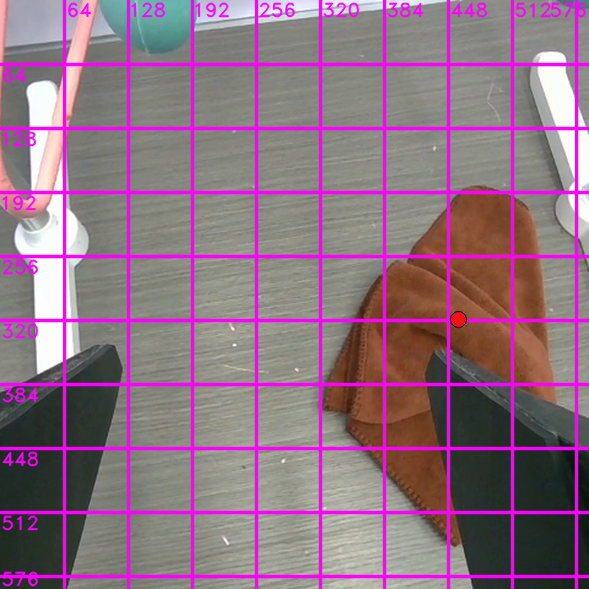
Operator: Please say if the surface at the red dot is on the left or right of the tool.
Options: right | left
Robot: right
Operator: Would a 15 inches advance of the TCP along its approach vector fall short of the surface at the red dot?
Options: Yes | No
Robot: No
